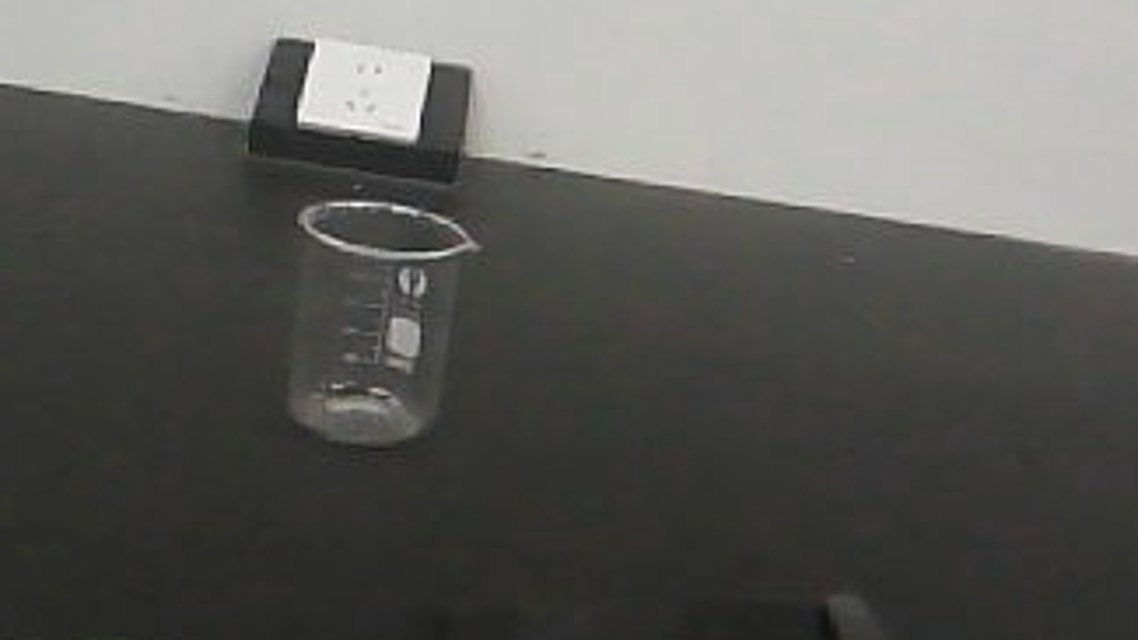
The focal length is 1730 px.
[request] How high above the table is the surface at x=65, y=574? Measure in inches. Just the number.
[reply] 0.0
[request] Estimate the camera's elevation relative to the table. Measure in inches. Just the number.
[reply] 13.5
